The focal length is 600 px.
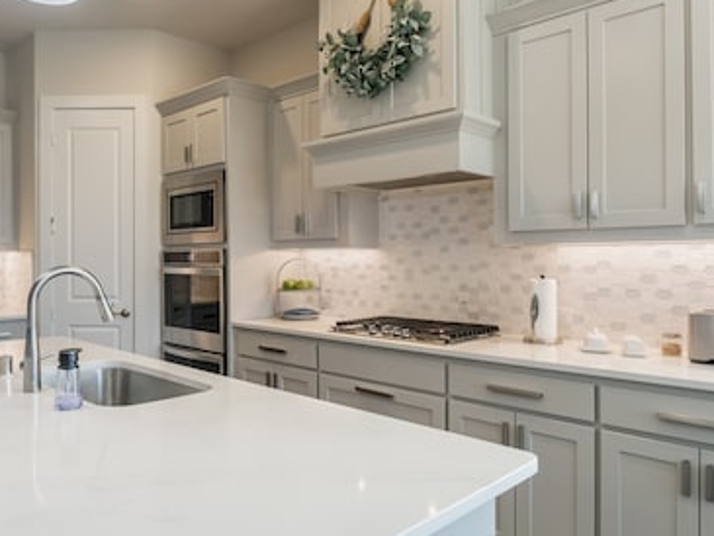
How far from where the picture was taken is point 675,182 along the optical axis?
2.27 meters

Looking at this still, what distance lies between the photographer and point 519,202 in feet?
8.68

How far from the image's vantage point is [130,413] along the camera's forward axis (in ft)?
4.62

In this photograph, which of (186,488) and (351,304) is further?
(351,304)

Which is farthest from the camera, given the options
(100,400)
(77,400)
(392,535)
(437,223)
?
(437,223)

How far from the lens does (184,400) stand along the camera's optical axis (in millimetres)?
1548

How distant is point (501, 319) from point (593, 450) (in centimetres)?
91

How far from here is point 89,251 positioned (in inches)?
148

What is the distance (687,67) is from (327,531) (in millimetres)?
2138

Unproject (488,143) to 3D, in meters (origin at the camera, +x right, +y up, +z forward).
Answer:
(0.56, 0.55, 2.73)

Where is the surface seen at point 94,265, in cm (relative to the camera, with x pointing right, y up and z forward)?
(-173, 2, 374)

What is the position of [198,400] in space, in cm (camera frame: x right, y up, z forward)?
(-43, -35, 156)

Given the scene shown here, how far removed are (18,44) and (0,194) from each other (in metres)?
1.10

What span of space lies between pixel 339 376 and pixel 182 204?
1620 mm

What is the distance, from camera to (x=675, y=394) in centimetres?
203

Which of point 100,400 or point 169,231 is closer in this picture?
point 100,400

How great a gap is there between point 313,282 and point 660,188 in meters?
2.04

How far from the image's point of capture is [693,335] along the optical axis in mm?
2249

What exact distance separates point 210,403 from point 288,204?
7.11 feet

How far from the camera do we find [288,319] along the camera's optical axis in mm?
3497

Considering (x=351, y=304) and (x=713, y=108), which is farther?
(x=351, y=304)

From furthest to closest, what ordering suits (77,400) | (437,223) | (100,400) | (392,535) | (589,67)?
1. (437,223)
2. (589,67)
3. (100,400)
4. (77,400)
5. (392,535)

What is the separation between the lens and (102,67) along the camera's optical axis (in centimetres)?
384
